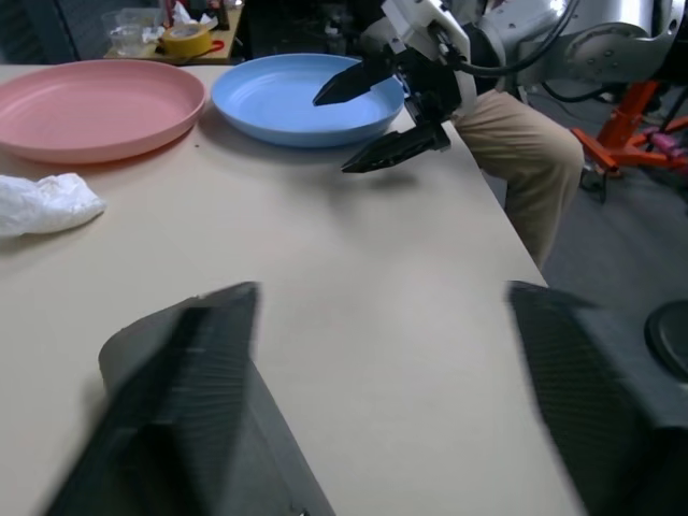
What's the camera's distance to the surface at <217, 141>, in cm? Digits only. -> 39.2
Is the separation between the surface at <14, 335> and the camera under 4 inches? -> nope
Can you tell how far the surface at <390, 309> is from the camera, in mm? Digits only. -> 257
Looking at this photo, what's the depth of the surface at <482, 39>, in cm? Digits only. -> 31.5
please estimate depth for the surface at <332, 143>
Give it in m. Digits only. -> 0.382
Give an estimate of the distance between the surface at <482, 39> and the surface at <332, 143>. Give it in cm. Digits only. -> 14.6
